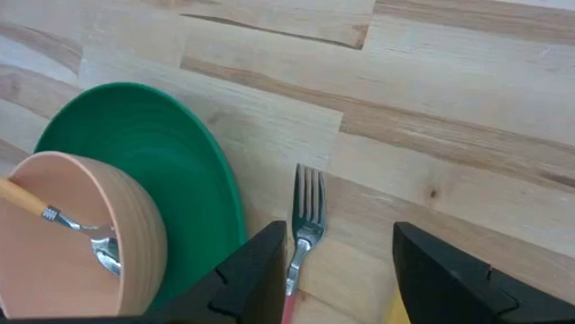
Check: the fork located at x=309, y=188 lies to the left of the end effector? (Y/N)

Y

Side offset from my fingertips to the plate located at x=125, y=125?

Something like 17.8 cm left.

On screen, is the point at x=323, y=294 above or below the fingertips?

In the shot, the point at x=323, y=294 is below the fingertips.

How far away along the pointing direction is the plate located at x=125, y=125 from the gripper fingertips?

About 22.4 cm, forward only.

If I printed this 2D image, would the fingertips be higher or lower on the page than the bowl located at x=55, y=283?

In the 2D image, the fingertips appear higher than the bowl located at x=55, y=283.

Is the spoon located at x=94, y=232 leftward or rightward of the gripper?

The answer is left.

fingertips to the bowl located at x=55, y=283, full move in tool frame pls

Go 24.1 cm left, 14.8 cm down and 17.4 cm forward.

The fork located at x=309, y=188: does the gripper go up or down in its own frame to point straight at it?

To aim directly at the fork located at x=309, y=188, the end effector must shift, in its own frame, down.

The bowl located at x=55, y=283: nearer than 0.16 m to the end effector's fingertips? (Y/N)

N

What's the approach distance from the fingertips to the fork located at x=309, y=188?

Approximately 15.3 cm.

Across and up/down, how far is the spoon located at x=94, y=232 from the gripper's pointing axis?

Move 19.5 cm left and 9.7 cm down.

